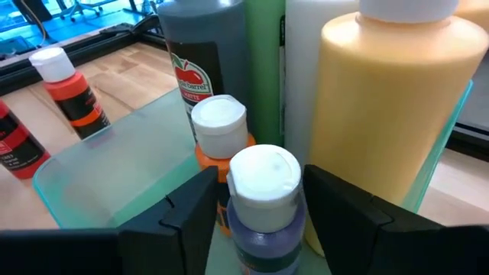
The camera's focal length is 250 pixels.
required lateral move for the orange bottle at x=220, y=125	left
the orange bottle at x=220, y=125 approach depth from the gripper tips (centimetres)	1.1
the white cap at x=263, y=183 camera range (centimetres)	8.4
